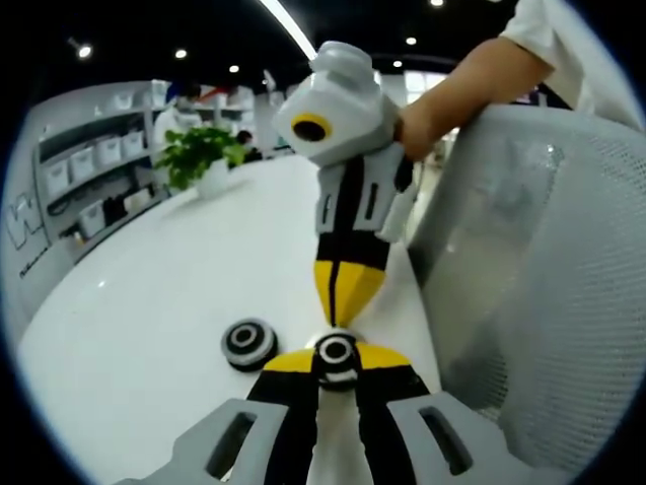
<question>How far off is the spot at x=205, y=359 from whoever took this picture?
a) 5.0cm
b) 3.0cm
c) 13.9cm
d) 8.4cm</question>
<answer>c</answer>
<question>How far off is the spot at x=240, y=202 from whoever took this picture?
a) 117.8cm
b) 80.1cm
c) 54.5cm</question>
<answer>c</answer>
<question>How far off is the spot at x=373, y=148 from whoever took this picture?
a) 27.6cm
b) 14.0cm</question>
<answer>b</answer>
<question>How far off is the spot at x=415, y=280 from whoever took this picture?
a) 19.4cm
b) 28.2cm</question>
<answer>a</answer>
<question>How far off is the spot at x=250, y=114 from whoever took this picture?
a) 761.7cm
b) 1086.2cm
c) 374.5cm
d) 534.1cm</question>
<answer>c</answer>
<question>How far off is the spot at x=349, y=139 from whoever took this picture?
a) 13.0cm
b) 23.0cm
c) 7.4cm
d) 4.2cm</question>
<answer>a</answer>
